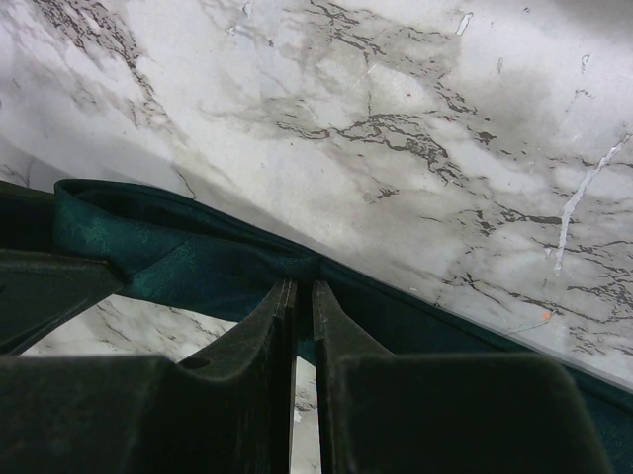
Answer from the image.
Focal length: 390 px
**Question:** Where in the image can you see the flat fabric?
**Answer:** (198, 267)

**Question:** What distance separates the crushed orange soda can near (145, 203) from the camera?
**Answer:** This photo doesn't show any crushed orange soda can.

